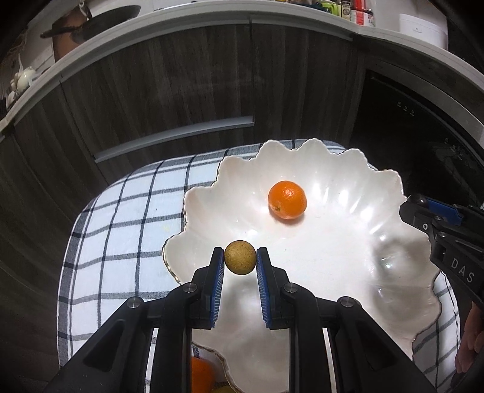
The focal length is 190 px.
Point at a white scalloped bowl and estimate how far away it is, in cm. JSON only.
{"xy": [357, 169], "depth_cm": 21.3}
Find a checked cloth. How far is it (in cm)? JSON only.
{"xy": [121, 230], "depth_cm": 23.0}
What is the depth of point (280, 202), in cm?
20.1
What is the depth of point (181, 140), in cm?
56.0
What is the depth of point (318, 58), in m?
0.410
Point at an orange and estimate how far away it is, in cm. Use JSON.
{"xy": [287, 203], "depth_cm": 19.9}
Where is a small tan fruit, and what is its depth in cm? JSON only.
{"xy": [240, 257], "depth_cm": 11.2}
